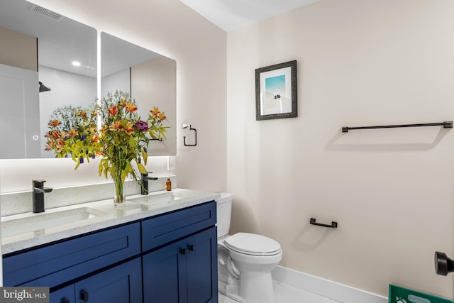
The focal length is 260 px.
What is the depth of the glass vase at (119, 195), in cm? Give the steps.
Endpoints: (119, 180), (119, 206)
Physical size: about 14.9 cm
Size in the image = 206 - 180 = 26 px
Distance = focal length * physical size / size in the image = 260 * 14.9 / 26 = 149.0 cm
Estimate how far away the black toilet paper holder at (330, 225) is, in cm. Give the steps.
Endpoints: (309, 221), (337, 225)
Physical size: about 23.1 cm
Size in the image = sqrt((337 - 309)^2 + (225 - 221)^2) = 28 px
Distance = focal length * physical size / size in the image = 260 * 23.1 / 28 = 214.5 cm
